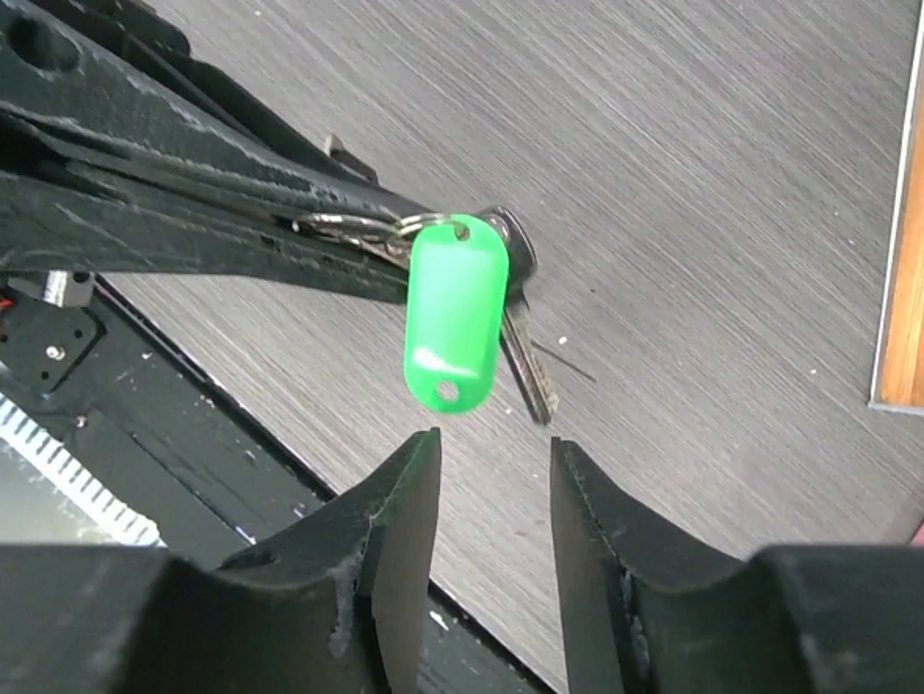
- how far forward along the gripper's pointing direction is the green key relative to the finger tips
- Something like 20mm.
